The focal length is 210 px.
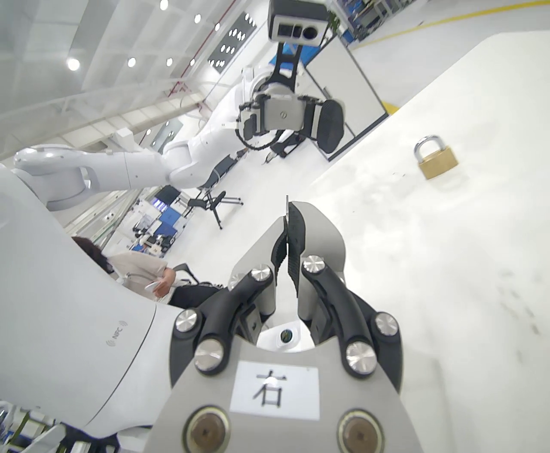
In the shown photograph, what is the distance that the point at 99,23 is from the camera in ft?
9.141

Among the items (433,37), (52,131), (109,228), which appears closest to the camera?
(433,37)

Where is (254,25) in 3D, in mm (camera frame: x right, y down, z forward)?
(-472, -4629, 4826)

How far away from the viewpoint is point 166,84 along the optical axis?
515.3 cm

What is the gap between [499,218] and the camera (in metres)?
0.192

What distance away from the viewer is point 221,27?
4848 millimetres

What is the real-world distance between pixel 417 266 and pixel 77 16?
15.084 feet

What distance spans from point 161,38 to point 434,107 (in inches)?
223.72

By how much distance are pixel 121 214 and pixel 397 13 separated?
24.767 feet

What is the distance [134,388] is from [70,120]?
5.461m

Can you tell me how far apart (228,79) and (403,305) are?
6462mm

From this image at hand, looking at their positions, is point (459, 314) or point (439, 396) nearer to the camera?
point (439, 396)

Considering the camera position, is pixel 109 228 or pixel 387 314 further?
pixel 109 228

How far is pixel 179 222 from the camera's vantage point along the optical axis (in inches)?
185.61

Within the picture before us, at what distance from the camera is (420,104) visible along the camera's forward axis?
0.424 m

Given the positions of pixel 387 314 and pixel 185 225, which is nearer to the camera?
pixel 387 314

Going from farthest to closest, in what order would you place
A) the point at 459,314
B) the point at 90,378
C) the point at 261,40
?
the point at 261,40 > the point at 90,378 > the point at 459,314

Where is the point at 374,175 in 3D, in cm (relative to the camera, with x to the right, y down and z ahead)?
(19.5, -7.8, 39.8)

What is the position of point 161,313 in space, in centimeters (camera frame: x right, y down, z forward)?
(-20.8, 18.3, 37.2)

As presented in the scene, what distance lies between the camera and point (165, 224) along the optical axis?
4.508 metres

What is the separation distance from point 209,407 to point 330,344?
3.6 cm

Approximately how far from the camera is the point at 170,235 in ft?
14.925

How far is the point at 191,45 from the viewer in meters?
4.943
